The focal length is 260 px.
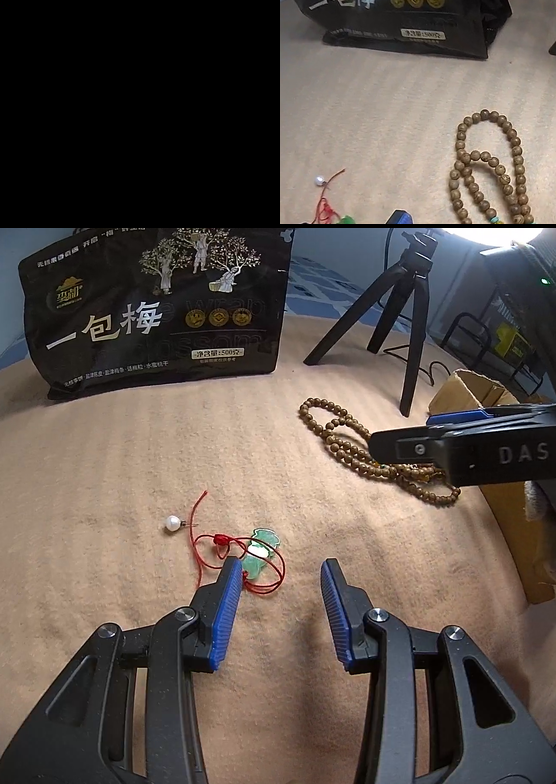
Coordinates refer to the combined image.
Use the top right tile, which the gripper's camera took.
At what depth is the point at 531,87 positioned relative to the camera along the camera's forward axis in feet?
0.59

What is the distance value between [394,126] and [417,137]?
24 millimetres

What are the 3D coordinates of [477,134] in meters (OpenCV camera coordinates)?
(0.042, 0.016, 0.178)

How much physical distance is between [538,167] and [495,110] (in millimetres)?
53

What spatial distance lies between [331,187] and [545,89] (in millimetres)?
190

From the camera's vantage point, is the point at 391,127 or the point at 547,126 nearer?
the point at 547,126

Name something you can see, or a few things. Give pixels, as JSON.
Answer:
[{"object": "long wooden bead necklace", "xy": [495, 187]}]

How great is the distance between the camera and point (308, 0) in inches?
10.78

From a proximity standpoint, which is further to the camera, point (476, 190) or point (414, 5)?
point (414, 5)

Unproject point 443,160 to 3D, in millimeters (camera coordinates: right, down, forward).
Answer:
(17, 34, 178)

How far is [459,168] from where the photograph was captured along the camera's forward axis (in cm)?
16.4

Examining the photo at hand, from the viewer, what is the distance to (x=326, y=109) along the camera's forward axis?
10.21 inches

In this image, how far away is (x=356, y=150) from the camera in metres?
0.21

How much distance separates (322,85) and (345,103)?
56 millimetres

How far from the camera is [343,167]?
212 millimetres

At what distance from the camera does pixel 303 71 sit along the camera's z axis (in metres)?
0.32

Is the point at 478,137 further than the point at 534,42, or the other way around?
the point at 534,42

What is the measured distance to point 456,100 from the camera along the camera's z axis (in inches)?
7.89
